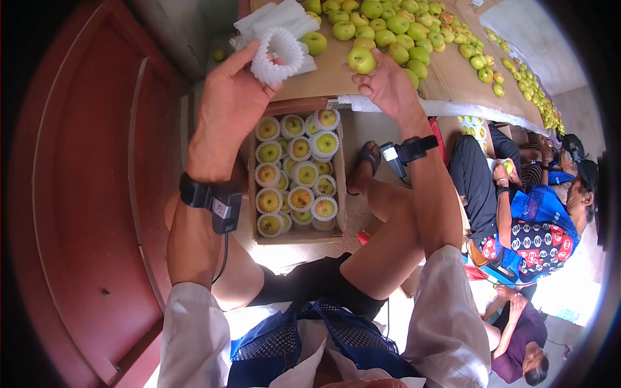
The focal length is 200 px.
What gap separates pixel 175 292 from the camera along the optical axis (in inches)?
8.79

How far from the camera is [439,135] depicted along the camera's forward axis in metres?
0.75

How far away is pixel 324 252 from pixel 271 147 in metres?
0.48

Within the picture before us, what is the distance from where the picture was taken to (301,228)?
690mm

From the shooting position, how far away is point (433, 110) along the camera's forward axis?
41.7 centimetres

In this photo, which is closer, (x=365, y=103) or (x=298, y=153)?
(x=365, y=103)

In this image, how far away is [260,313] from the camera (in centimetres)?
37.1

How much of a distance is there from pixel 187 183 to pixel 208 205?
3.8cm

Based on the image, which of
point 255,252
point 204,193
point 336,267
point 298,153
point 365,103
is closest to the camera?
point 204,193

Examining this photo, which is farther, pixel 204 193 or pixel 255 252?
pixel 255 252

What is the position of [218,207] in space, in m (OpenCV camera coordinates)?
(-0.102, 0.007, 0.209)

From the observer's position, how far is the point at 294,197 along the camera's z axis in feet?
1.96

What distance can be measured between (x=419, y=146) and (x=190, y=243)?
37.6 centimetres

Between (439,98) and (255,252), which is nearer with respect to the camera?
(439,98)

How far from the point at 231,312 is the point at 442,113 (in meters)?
0.74

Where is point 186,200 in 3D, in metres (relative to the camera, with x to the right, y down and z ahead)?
(-0.153, -0.001, 0.215)

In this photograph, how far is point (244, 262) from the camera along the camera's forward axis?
407mm

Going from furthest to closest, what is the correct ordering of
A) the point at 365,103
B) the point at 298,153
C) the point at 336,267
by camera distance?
1. the point at 298,153
2. the point at 336,267
3. the point at 365,103

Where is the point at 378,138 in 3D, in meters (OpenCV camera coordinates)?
(0.320, -0.288, 0.842)

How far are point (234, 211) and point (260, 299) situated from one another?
0.947 ft

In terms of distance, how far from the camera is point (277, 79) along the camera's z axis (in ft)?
0.66

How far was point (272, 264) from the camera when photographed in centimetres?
77.6

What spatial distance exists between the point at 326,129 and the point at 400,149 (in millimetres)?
284
